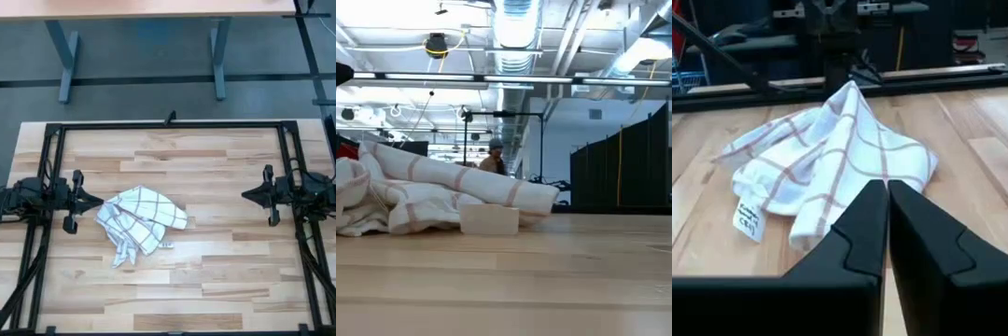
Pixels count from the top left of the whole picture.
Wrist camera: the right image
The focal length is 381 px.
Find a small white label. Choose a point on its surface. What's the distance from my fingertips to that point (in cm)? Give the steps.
Where the fingertips would meet: at (889, 198), depth ≈ 10.9 cm
Small white label: at (748, 220), depth ≈ 38.8 cm
Ahead = object depth − fingertip depth = 38.8 − 10.9 = 27.9 cm
Right of the fingertips ≈ -11.7 cm
Down from the fingertips ≈ 7.0 cm
Distance = √(ahead² + right² + down²) = √(27.9² + (-11.7)² + 7.0²) = 31.1 cm
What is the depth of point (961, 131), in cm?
57.5
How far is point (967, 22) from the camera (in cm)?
428.0
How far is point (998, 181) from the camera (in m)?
0.440
